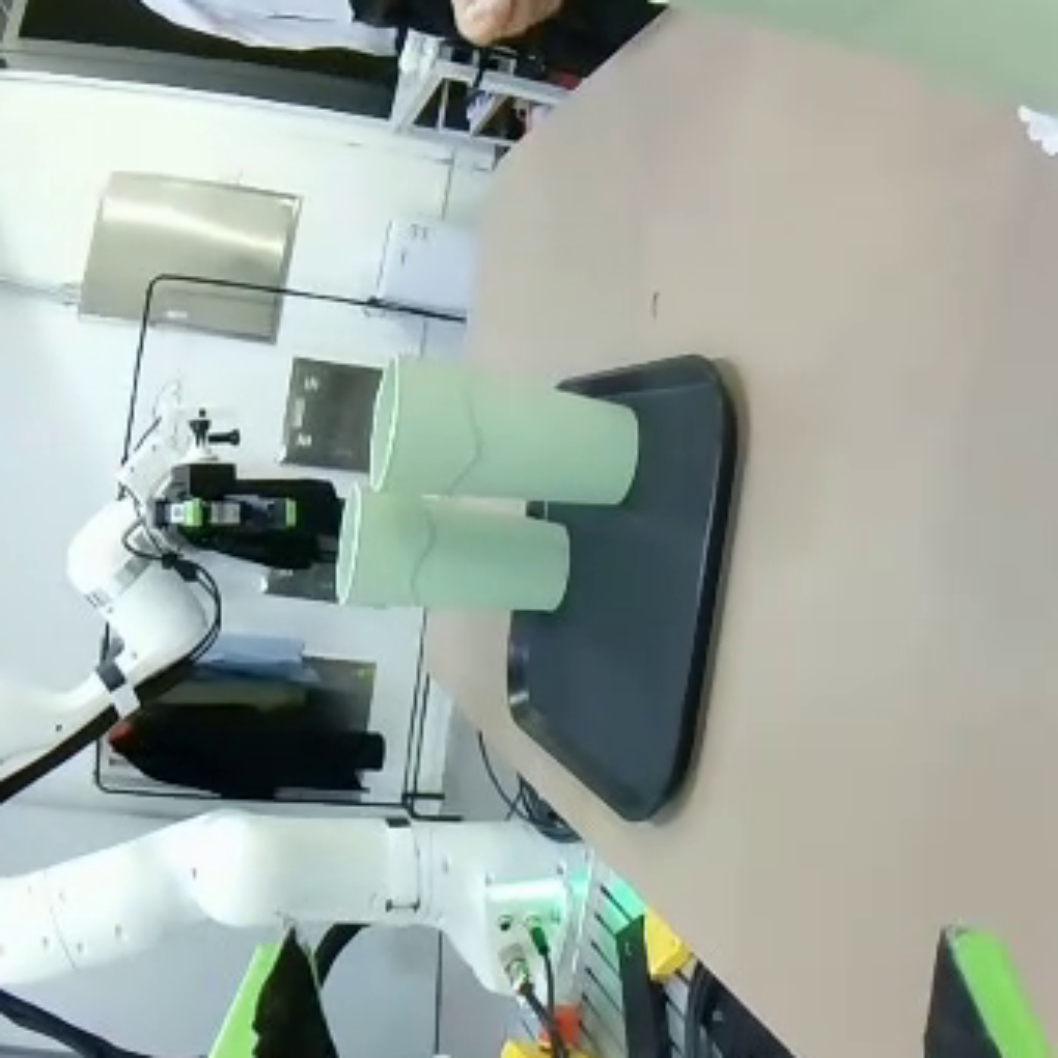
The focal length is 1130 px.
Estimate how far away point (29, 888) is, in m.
0.98
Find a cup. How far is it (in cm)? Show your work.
Location: (415, 555)
Edge pixels: (339, 543), (563, 579)
Apparent span = sqrt((563 - 339)^2 + (579 - 543)^2) = 227 px
True span ≈ 16.2 cm
Distance from the camera = focal length * true span / apparent span = 1130 * 16.2 / 227 = 80.6 cm
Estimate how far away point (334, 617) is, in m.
4.29
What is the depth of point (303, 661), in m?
4.26
